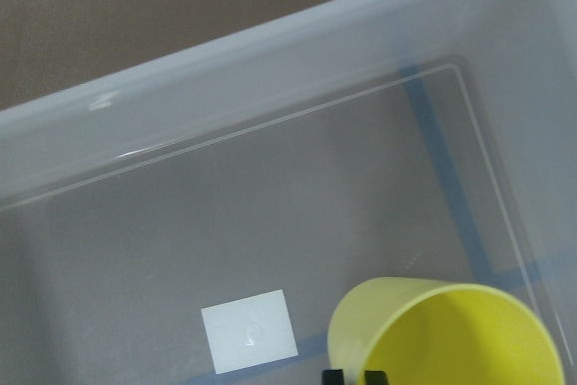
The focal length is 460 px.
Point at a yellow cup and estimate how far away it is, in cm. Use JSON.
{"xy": [429, 332], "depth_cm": 22.9}
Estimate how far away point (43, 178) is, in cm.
24.8
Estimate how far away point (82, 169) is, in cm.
25.1
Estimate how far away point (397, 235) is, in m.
0.242
